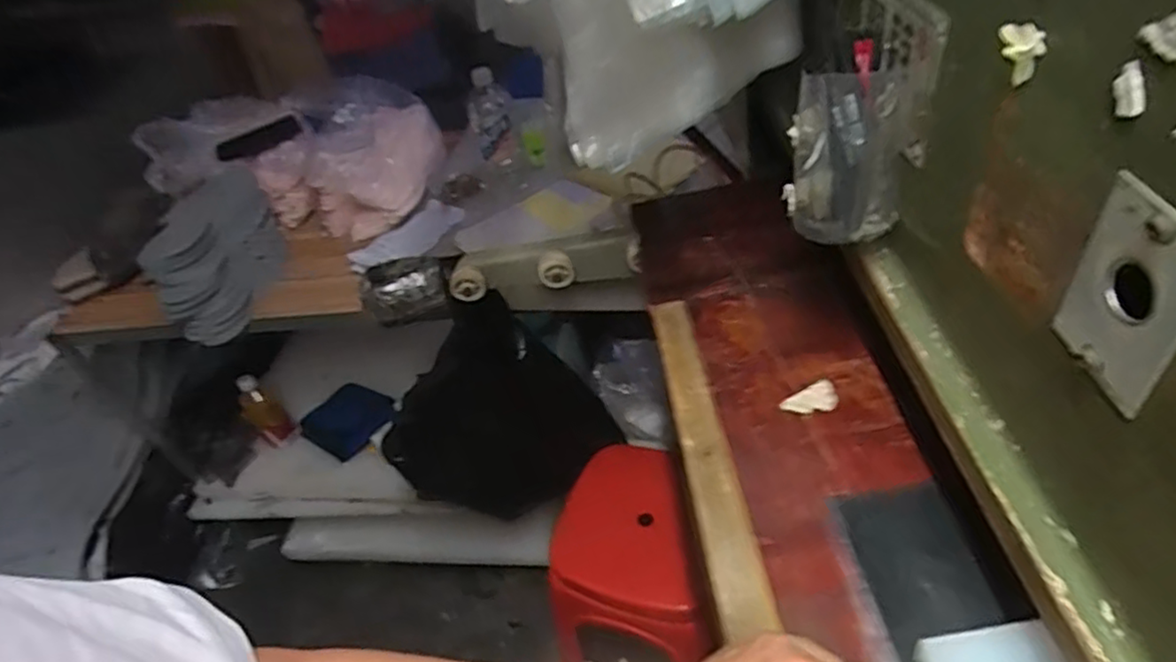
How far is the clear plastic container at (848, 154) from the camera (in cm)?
48.8
